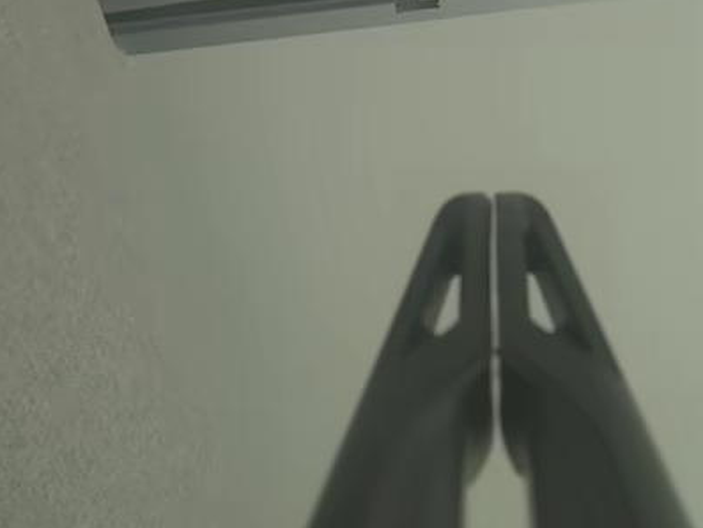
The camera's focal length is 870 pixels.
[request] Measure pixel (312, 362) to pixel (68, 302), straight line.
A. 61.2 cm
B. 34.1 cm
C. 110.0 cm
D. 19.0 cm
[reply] A.
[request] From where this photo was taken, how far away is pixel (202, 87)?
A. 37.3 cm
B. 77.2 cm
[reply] B.
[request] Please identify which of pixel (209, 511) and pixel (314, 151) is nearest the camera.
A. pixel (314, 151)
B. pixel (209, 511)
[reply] B.
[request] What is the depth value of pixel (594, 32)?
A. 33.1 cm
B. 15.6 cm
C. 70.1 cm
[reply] C.
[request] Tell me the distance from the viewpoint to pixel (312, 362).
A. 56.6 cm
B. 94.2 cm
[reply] B.
